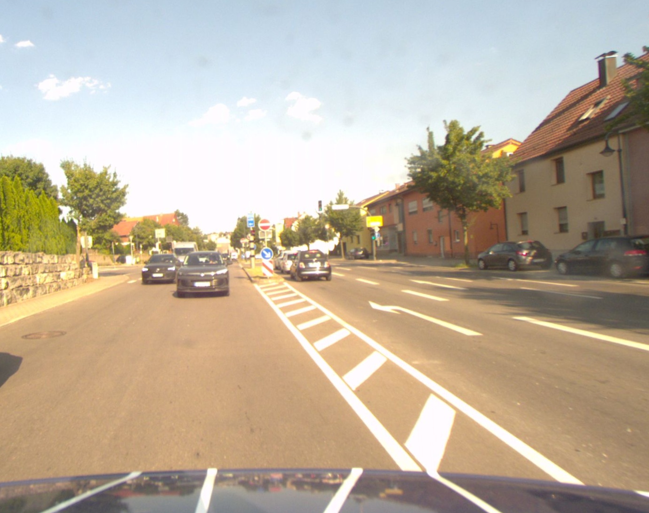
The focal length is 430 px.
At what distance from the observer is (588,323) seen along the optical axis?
9729mm

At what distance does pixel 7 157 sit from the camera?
1128 inches

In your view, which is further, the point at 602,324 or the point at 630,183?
the point at 630,183

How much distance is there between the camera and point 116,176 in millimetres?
23905

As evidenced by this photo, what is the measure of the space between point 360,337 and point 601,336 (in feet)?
12.7

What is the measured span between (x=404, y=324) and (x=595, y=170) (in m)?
19.2

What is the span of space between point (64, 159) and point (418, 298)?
22.1m

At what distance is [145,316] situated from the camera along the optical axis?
421 inches

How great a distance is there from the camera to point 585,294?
1489 centimetres

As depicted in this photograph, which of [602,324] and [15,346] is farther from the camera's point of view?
[602,324]

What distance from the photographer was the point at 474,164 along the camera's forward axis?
1119 inches

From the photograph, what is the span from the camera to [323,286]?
1875 centimetres

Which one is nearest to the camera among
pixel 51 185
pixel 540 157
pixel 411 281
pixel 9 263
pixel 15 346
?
pixel 15 346

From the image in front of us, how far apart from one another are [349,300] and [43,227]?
15.0 metres

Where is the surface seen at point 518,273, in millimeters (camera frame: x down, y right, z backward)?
(786, 8524, -23205)

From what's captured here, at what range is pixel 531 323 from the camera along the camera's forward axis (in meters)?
9.94

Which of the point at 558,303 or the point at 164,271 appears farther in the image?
the point at 164,271

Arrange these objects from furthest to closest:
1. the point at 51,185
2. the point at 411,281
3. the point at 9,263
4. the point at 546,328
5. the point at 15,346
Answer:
the point at 51,185, the point at 411,281, the point at 9,263, the point at 546,328, the point at 15,346

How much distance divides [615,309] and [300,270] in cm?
1169

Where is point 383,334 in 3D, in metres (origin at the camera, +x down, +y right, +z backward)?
(1.46, 0.95, -8.54)

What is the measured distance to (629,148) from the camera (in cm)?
2283

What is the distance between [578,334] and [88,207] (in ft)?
85.4

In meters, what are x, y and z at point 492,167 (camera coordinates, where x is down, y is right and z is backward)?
(-4.87, 8.60, -26.80)
